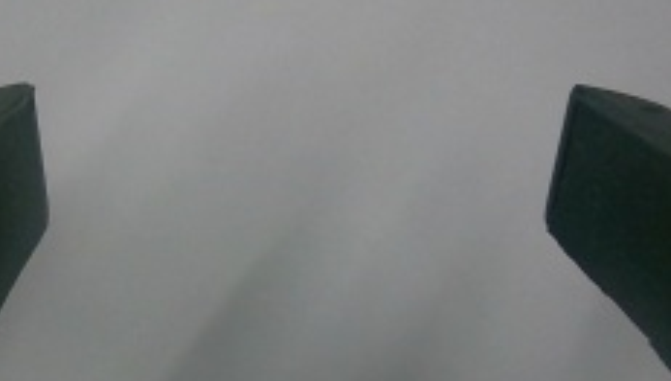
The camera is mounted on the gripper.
More than 0.22 meters between the camera and the spot at (628, 237)?
A. No B. Yes
=> A
The spot at (158, 324): less than 0.3 meters from camera?
A. No B. Yes
=> B
farther from camera: the spot at (152, 135) than the spot at (617, 126)?
A. Yes B. No
=> A
Work out how far the spot at (114, 202) is from the camera's viewpoint.
A. 0.062 meters B. 0.095 meters C. 0.222 meters D. 0.145 meters
=> D
So how far away from us is the spot at (469, 295) in this picture?
A. 0.207 meters B. 0.140 meters C. 0.095 meters
=> B
